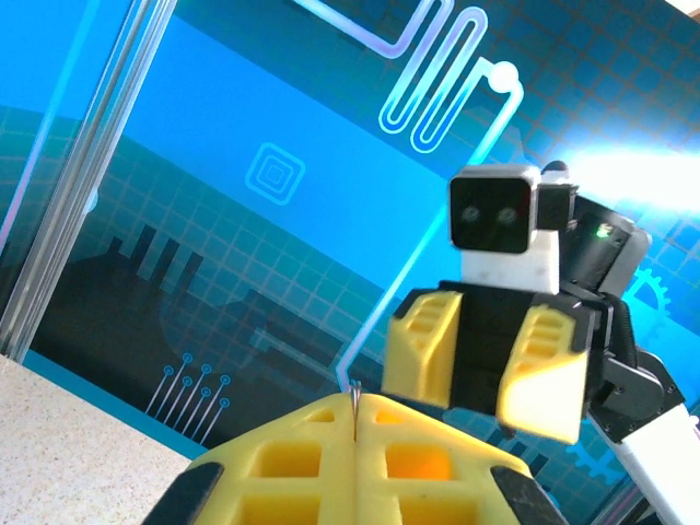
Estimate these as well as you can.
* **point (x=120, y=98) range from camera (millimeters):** 612
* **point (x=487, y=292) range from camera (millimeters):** 221
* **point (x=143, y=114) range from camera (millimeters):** 634
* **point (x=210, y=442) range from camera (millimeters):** 751
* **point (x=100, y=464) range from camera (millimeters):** 608
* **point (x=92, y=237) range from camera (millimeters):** 684
